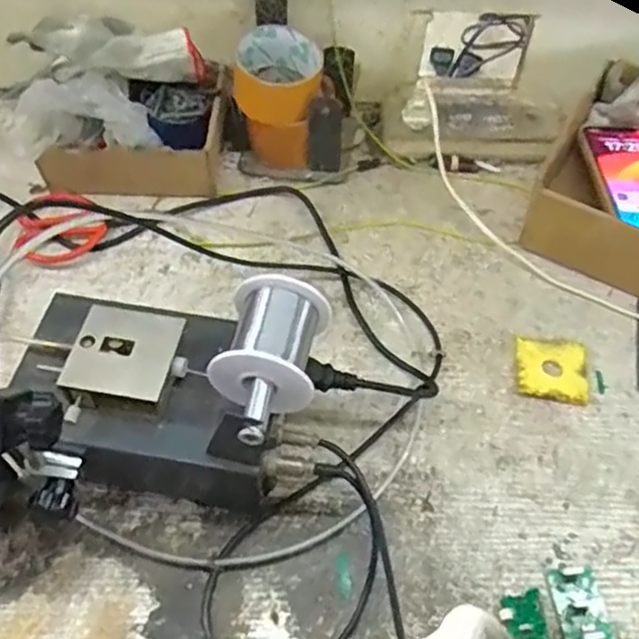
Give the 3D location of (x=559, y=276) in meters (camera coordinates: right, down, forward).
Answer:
(0.212, -0.038, 0.604)

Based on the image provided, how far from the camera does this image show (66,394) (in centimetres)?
43.1

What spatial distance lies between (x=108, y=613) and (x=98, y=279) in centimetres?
28.1

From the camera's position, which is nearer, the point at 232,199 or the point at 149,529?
the point at 149,529

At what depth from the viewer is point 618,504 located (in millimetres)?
485

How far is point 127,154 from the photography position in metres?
0.62

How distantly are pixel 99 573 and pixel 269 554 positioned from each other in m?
0.11

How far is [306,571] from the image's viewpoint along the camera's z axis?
1.495 ft

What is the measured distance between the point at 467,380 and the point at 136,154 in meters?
0.35

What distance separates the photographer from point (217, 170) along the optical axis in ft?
2.08

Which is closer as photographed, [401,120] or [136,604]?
[136,604]

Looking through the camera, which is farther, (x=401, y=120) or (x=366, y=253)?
(x=401, y=120)

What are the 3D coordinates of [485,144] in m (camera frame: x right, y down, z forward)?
(0.163, -0.173, 0.672)

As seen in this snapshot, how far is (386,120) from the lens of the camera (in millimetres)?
686

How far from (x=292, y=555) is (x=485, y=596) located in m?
0.13

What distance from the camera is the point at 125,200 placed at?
642 millimetres

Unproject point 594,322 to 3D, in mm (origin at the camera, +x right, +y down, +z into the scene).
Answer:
(230, 3, 572)

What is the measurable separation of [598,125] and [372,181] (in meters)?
0.22

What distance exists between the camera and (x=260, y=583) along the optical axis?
0.45 metres

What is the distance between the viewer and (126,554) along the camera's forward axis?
1.512 feet

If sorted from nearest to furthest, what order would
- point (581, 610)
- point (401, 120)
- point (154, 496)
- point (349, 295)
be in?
point (581, 610) → point (154, 496) → point (349, 295) → point (401, 120)

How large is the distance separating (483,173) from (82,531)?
47.7 cm

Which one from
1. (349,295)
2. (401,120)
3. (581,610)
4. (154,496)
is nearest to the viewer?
(581,610)
